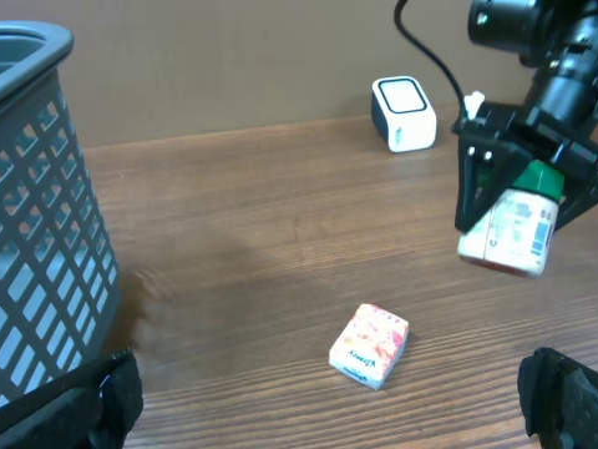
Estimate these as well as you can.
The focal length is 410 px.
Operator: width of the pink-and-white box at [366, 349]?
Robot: 2.4in
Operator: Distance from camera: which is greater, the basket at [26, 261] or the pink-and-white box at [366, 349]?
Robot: the pink-and-white box
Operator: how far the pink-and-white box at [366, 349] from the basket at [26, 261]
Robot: 11.3in
